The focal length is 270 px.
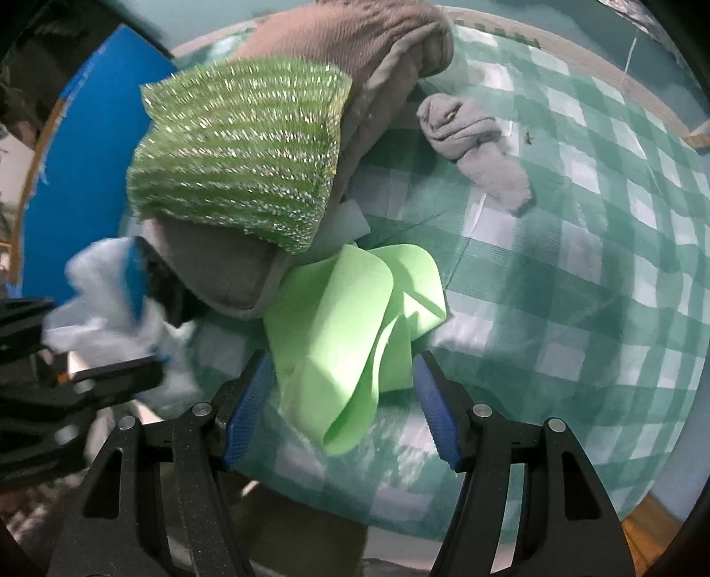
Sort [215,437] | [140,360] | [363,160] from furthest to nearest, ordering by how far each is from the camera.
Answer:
[363,160] > [140,360] > [215,437]

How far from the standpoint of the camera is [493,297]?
5.09 inches

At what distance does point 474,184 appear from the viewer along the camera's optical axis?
134 millimetres

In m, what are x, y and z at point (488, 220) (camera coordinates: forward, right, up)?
(0.132, 0.079, 0.037)

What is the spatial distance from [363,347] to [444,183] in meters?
0.099

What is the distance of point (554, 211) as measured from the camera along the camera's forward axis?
0.121 metres

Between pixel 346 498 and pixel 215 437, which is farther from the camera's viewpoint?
pixel 346 498

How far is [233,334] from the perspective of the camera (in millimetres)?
164

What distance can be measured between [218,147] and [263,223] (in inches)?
1.42

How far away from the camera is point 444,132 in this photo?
12.3cm

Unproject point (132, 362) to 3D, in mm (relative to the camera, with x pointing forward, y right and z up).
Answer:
(102, -105, -37)

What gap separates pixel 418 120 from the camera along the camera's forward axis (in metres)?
0.143

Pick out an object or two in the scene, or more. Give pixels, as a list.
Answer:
- green cloth (351,311)

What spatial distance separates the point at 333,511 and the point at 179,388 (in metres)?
0.129

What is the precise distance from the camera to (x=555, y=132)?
120mm

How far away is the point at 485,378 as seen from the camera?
5.01 inches

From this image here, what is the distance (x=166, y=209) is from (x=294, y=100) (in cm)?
7.1
